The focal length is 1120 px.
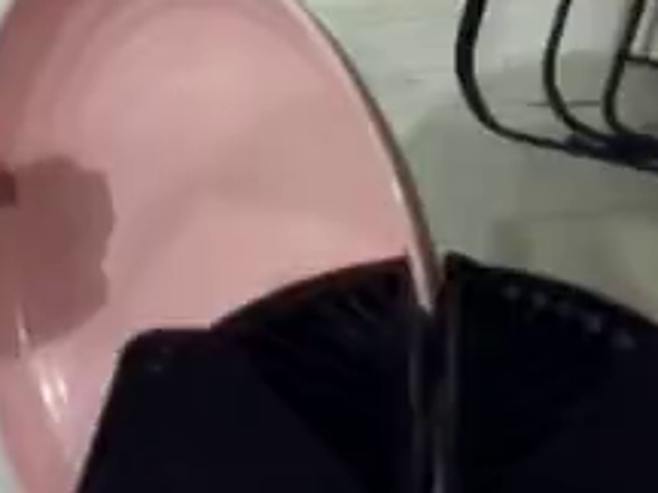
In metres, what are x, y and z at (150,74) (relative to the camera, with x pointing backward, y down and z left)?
(-0.229, -0.035, 0.036)

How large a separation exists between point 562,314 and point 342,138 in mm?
59

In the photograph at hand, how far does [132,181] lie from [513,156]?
21.2 centimetres

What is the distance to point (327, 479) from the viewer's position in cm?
14.0

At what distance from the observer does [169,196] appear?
0.765 ft

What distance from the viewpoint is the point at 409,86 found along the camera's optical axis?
0.446 m

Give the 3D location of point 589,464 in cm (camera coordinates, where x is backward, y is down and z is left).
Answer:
(-14.0, 2.7, -3.3)

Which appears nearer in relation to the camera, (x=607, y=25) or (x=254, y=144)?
(x=254, y=144)

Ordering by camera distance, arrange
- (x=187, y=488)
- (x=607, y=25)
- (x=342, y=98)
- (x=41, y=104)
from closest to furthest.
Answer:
(x=187, y=488)
(x=342, y=98)
(x=41, y=104)
(x=607, y=25)

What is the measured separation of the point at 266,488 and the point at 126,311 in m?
0.113

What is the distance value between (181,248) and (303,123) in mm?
41

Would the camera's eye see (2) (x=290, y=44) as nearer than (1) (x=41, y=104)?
Yes

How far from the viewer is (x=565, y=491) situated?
13.6cm

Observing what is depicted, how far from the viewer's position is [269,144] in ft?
0.713

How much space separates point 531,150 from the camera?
414 millimetres

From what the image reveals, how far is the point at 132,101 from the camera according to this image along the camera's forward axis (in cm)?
23.3

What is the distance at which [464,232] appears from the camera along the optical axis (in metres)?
0.425

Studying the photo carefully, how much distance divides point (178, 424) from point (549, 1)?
0.307 metres

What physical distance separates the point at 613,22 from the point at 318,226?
228 mm

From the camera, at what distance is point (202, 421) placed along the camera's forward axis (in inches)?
5.89

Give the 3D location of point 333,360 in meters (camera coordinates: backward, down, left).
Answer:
(-0.168, 0.017, -0.001)

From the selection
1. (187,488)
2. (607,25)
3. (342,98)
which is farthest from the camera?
(607,25)

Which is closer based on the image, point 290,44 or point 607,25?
point 290,44
